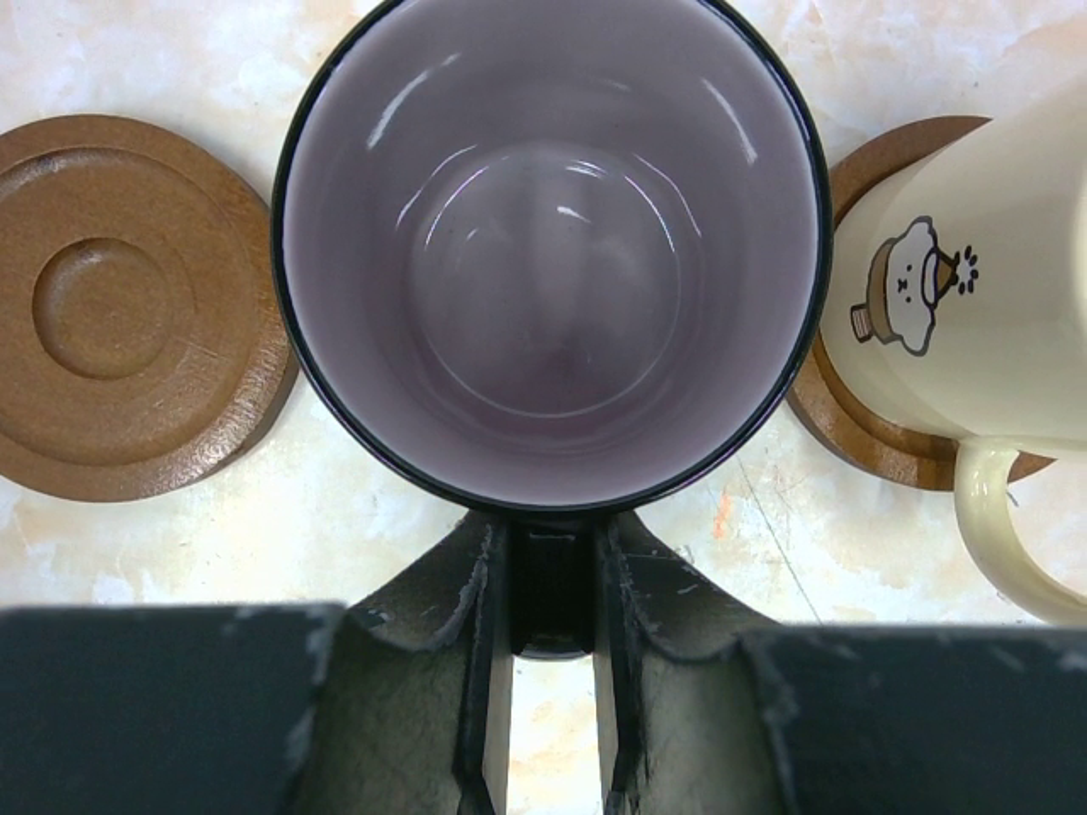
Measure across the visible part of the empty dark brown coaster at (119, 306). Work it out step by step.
Physical span ≈ 10.5 cm
Opposite edges: (148, 124), (148, 494)
Span in pixels = 494 − 124 = 370 px
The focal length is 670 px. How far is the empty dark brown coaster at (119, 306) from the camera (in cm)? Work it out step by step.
Depth = focal length × physical span ÷ span in pixels = 670 × 10.5 ÷ 370 = 19.0 cm
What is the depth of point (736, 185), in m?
0.120
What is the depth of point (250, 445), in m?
0.197
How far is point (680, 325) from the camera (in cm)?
14.2
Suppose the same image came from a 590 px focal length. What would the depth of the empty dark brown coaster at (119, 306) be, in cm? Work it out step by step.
Depth = focal length × physical span ÷ span in pixels = 590 × 10.5 ÷ 370 = 16.7 cm
